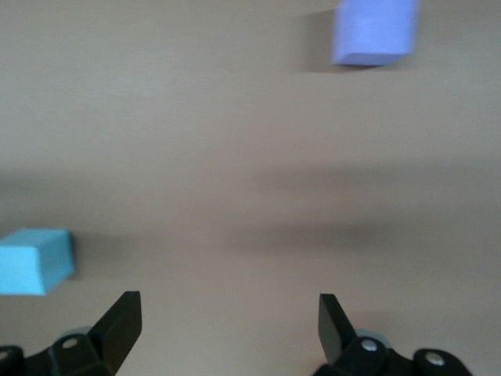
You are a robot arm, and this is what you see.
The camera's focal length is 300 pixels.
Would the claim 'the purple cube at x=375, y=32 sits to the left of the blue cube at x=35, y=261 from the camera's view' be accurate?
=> No
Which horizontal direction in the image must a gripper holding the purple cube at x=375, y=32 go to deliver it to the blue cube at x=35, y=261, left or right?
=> Left
